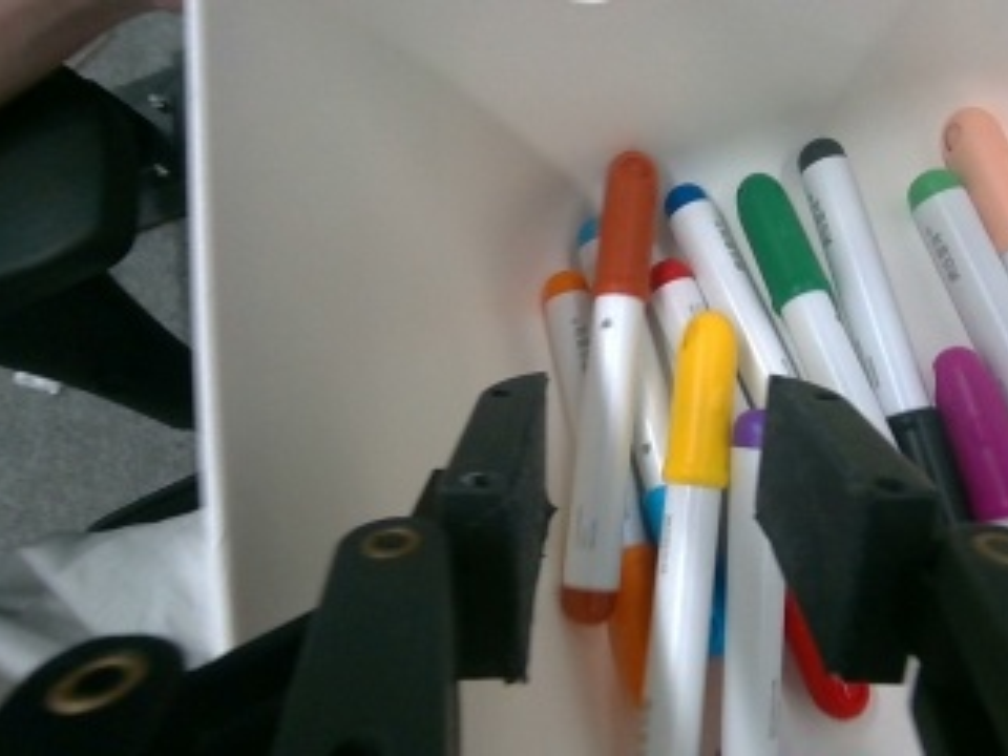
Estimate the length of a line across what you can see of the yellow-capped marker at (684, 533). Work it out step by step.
Actual size: about 1.3 cm
Endpoints: (662, 531), (715, 536)
Size in pixels = sqrt((715 - 662)^2 + (536 - 531)^2) = 53 px
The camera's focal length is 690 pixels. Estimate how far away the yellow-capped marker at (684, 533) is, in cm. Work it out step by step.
Depth = focal length * actual size / size in pixels = 690 * 1.3 / 53 = 16.9 cm
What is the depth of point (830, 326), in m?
0.19
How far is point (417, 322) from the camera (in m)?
0.14
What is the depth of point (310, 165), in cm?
11.2
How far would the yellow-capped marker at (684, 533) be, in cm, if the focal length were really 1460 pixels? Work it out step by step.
Depth = focal length * actual size / size in pixels = 1460 * 1.3 / 53 = 35.8 cm
